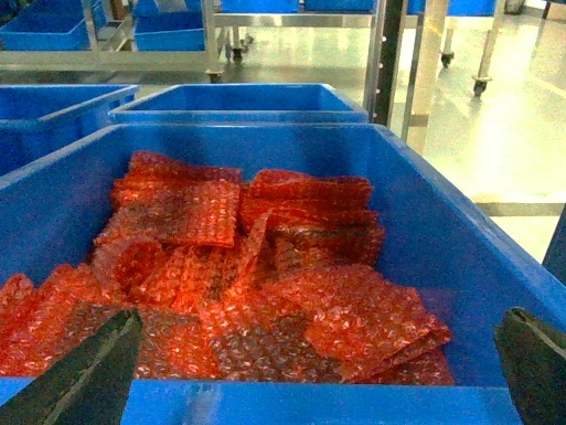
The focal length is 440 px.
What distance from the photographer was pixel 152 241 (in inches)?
14.79

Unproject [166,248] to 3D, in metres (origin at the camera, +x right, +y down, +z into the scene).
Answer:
(-0.107, 0.033, 0.402)

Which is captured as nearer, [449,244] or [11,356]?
[11,356]

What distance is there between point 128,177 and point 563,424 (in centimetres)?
50.6

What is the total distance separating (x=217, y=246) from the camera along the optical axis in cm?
41.9

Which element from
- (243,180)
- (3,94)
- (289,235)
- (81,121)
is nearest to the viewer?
(289,235)

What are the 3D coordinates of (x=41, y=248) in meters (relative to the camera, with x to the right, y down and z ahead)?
(-0.204, 0.031, 0.370)

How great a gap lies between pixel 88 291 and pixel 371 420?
0.783 feet

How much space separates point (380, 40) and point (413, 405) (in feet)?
2.531

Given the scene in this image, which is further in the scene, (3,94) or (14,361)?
(3,94)

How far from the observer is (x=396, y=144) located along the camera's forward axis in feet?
1.539

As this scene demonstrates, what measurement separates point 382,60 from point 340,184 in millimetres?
418

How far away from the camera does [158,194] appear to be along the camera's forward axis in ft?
1.616

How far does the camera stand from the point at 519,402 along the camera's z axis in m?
0.094

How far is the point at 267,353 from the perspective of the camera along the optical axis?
265mm

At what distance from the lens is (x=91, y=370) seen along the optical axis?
76mm

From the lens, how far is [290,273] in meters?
0.399
